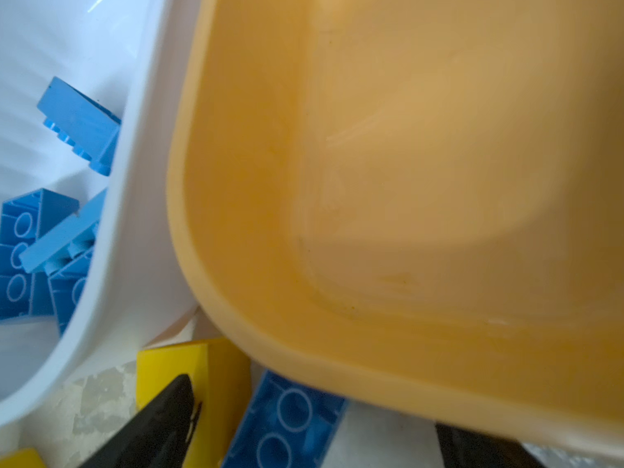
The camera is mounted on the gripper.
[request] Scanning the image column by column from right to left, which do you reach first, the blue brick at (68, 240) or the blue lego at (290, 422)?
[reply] the blue lego
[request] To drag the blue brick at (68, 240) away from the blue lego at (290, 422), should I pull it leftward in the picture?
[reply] yes
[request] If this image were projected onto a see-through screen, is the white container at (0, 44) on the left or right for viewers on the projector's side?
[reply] left
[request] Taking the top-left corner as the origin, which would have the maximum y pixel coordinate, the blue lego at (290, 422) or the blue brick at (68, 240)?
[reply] the blue lego
